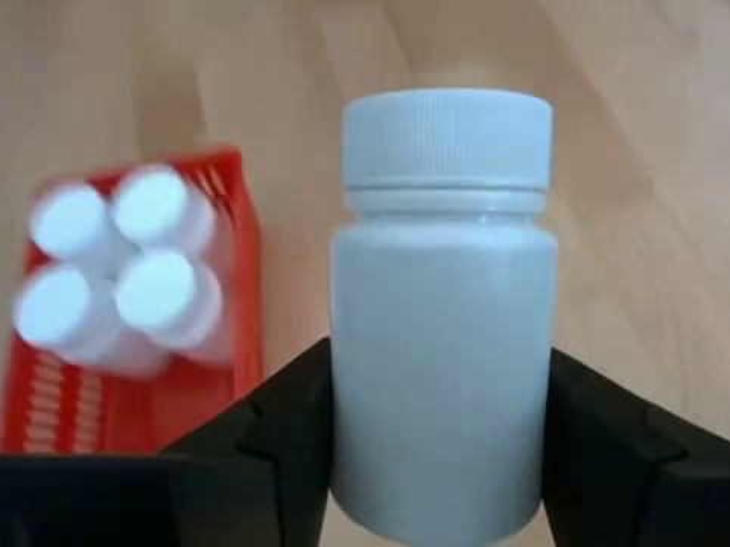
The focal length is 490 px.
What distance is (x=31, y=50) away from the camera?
0.38 m

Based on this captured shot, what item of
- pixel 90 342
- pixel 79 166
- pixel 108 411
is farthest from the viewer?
pixel 79 166

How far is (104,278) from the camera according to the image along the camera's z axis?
0.23 meters

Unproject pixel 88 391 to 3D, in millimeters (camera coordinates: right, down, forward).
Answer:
(-143, 61, 254)

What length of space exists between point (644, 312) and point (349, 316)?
0.21 m

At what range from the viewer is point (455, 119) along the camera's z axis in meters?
0.07

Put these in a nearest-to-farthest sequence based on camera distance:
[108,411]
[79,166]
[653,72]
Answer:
1. [108,411]
2. [653,72]
3. [79,166]

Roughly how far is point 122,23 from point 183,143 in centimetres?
13.7

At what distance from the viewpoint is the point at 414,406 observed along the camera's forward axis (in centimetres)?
7.5

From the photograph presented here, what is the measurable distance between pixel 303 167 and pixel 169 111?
0.367 feet

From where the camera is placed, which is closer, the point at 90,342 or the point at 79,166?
the point at 90,342

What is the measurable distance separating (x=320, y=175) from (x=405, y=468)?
0.792 feet

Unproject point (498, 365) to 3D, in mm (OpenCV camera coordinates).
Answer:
(20, 14, 75)

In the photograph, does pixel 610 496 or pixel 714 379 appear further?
pixel 714 379

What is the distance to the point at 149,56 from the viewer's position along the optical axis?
0.36 m

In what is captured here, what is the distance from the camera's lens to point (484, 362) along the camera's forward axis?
74 millimetres

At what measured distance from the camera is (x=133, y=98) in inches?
13.68

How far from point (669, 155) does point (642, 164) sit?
1.6 cm

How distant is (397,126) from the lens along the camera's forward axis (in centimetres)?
7.6

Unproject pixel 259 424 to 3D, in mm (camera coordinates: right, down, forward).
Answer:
(-14, 21, 67)

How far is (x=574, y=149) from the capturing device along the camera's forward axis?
10.90 inches

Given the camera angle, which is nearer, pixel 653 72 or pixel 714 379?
pixel 714 379

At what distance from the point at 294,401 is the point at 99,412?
229 millimetres
